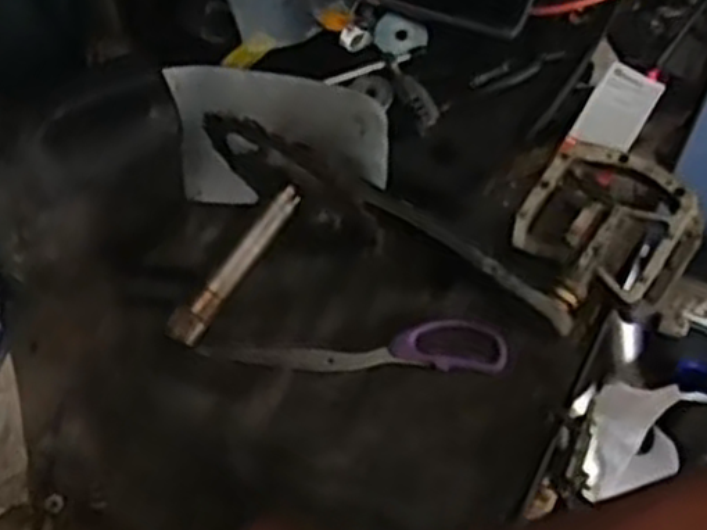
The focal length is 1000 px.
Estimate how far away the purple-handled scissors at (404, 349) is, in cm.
64.0
